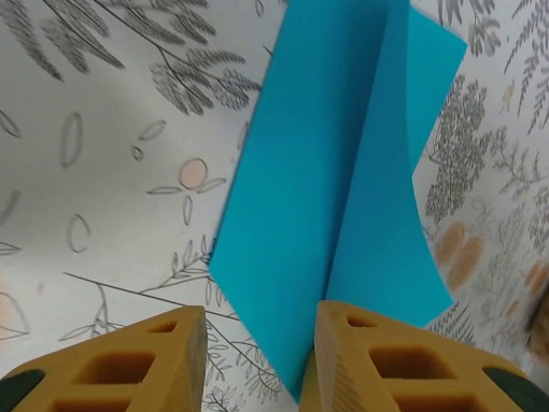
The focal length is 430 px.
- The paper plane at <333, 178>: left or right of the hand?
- Easy: right.
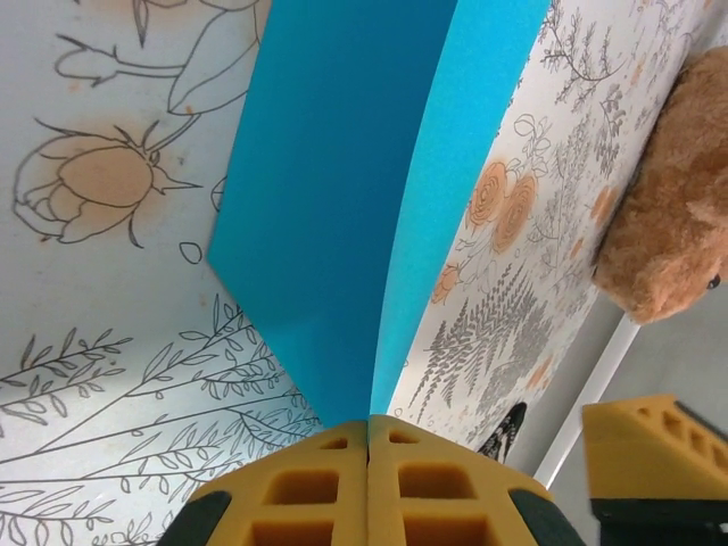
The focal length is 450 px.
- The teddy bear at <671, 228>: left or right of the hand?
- Easy: right.
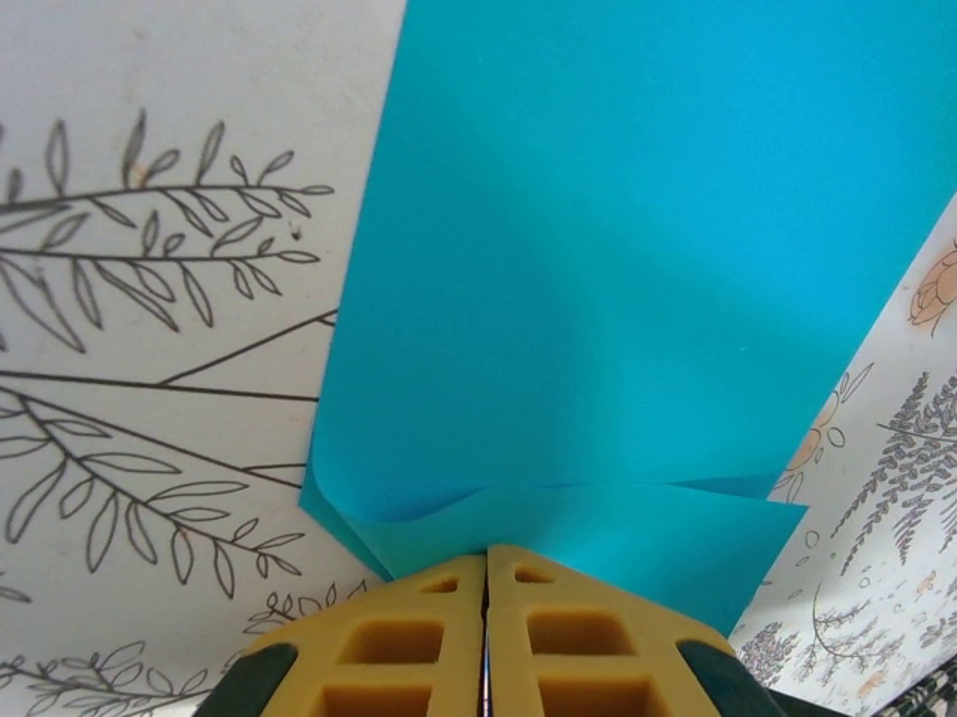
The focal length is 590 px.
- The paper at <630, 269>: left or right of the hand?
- Easy: right.
